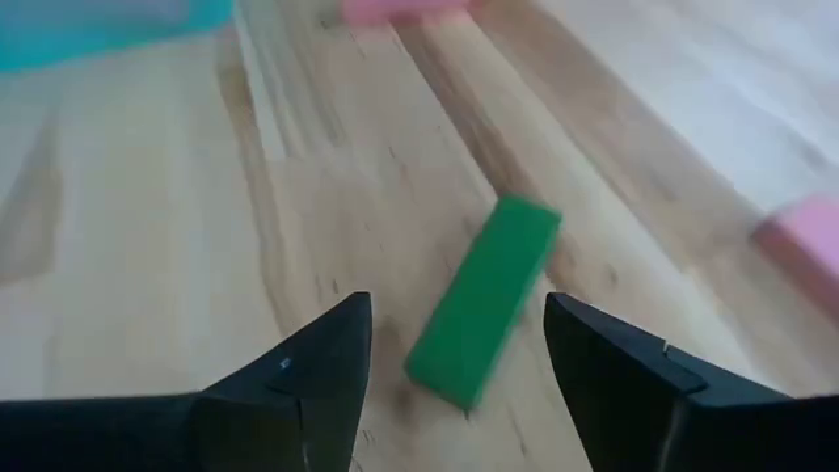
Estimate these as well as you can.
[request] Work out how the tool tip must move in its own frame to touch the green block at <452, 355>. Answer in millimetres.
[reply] left 3, down 25, forward 14
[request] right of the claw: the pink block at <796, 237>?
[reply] Yes.
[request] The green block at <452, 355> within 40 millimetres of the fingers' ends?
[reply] Yes.
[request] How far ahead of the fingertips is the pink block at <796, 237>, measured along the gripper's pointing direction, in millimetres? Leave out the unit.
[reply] 36
